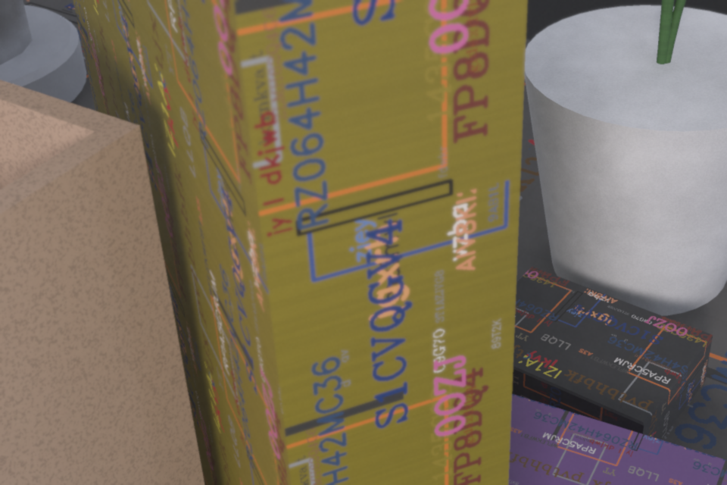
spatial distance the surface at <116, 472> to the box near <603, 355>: 24.7 cm.
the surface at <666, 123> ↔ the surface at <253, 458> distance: 25.9 cm.
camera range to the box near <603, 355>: 47.9 cm.
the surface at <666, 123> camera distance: 46.9 cm.
